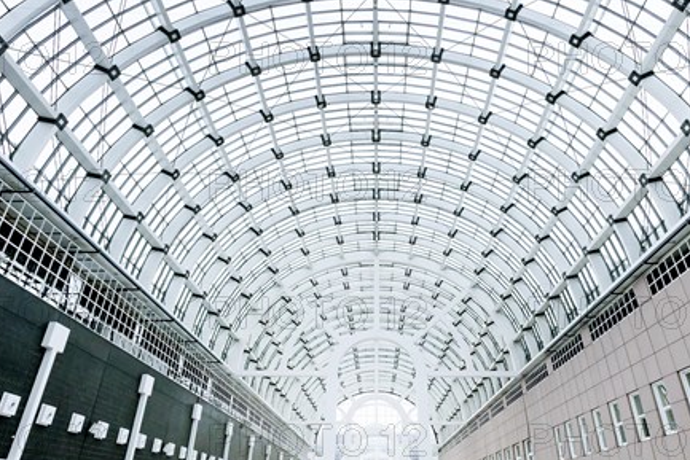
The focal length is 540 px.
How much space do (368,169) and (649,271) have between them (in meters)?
17.9

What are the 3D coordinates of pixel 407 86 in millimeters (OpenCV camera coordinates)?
(3309, -7610, 28368)

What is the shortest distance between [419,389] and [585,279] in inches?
605

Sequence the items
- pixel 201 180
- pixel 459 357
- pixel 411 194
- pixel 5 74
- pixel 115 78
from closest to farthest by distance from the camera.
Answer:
1. pixel 5 74
2. pixel 115 78
3. pixel 201 180
4. pixel 411 194
5. pixel 459 357

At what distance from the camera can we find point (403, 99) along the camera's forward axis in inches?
1099

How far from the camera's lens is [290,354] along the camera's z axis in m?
56.1

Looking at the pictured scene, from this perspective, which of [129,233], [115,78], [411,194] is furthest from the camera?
[411,194]

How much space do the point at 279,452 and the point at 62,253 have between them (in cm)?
4954

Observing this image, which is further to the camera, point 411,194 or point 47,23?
point 411,194

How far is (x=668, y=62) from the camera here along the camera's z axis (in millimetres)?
18512

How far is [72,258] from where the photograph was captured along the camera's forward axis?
20142mm

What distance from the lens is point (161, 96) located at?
78.9 ft

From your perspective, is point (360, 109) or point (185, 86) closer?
point (185, 86)

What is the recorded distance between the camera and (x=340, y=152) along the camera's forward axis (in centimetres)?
3456

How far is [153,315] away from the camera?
27070 millimetres

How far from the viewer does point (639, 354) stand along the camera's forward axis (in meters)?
21.5

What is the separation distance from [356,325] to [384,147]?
31.7 metres

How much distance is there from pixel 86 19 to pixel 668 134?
21.8 metres

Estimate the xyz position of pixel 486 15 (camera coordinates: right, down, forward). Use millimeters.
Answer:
(6054, -9173, 22665)

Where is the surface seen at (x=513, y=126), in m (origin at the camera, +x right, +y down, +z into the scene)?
(8.43, -5.17, 26.47)

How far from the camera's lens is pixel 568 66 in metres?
21.8

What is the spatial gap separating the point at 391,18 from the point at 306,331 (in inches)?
1472

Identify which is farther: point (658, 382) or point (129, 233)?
point (129, 233)
